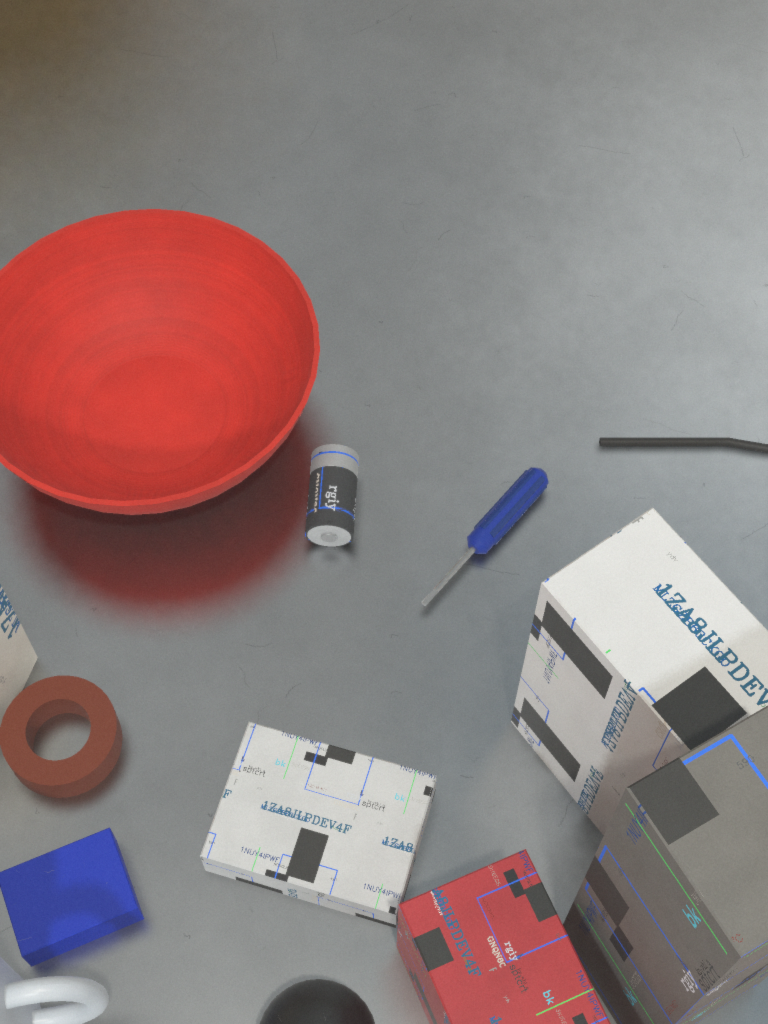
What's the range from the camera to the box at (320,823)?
From the lens, the box at (320,823) is about 69.0 centimetres away.
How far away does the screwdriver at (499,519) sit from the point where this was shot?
The range from the camera to the screwdriver at (499,519) is 78.5 centimetres.
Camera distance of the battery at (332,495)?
The camera is separated from the battery at (332,495) by 77.8 centimetres.
